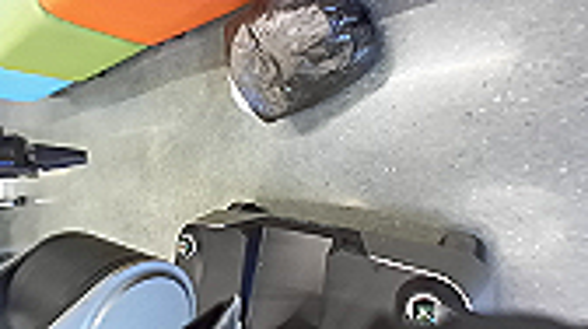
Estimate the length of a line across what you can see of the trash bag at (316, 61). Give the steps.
True size ~ 33.9 cm
Opposite edges: (232, 61), (376, 61)
Size in the image = 376 - 232 = 144 px
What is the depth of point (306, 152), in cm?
89.3
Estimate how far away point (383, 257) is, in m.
0.512
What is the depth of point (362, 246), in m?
0.559
